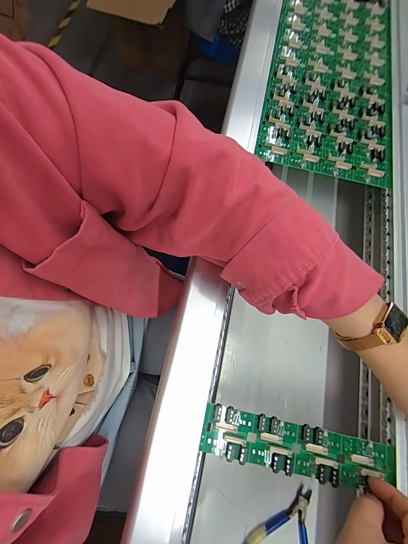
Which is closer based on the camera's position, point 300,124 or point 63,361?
point 63,361

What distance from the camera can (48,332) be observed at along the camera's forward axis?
0.194 m

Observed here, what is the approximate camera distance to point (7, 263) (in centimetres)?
15.4

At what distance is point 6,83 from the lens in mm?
117

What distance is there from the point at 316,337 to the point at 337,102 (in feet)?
1.126

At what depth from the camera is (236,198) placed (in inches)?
7.24

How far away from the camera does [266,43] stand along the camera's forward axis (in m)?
0.822

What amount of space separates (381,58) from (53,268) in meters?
0.570

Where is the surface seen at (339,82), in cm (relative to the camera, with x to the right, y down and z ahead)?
(20.3, -28.5, 39.0)

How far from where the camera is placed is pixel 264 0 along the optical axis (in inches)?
25.09

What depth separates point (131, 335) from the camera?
38.8 centimetres

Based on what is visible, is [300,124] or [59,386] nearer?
[59,386]

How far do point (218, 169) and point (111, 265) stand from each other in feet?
0.379

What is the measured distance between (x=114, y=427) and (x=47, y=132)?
37.9 centimetres

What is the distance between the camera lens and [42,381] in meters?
0.195

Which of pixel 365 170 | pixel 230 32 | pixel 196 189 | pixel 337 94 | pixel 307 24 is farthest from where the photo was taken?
pixel 230 32

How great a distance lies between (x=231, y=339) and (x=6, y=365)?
273 millimetres

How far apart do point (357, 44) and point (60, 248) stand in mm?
557

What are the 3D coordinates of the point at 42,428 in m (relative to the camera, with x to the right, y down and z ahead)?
(-0.131, 0.127, 0.202)

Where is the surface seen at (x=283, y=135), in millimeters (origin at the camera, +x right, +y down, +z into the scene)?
(108, -187, 352)

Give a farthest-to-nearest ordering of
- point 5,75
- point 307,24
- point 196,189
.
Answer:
point 307,24 → point 196,189 → point 5,75

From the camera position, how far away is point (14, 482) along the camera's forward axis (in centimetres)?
18.1

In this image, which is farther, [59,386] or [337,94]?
[337,94]
